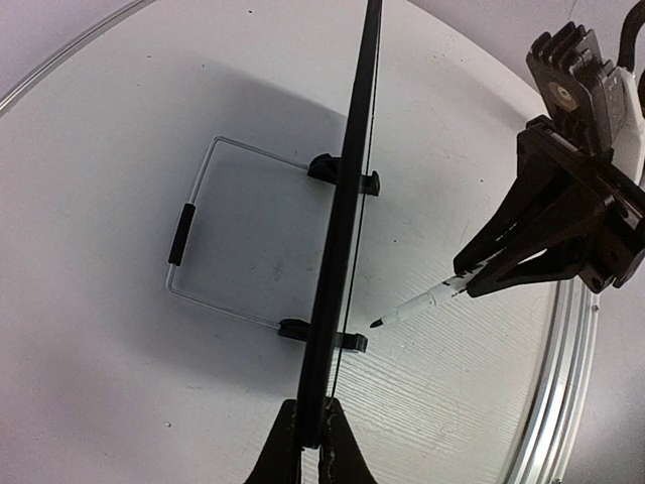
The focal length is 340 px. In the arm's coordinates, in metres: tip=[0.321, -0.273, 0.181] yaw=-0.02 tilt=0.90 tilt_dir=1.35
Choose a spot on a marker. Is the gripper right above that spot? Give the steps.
Marker: pixel (454, 286)
Going straight down, the gripper lands at: (260, 392)
Gap right in the image ≈ 0.083 m
Gap up in the image ≈ 0.054 m
Image right, in the arm's axes = (cos(yaw), sin(yaw)) = (cos(-0.02), sin(-0.02)) = (1.000, -0.020)
Image up, in the arm's axes = (-sin(yaw), cos(yaw)) = (0.020, 1.000)
Move = gap right × image right + gap up × image up = 0.083 × (1.000, -0.020) + 0.054 × (0.020, 1.000) = (0.084, 0.052) m
Goal = tip + move = (0.321, -0.273) + (0.084, 0.052) = (0.405, -0.221) m
Length of the move = √(0.084² + 0.052²) = 0.099 m
Lined up (within 0.02 m)? 0.099 ≥ 0.02, so no
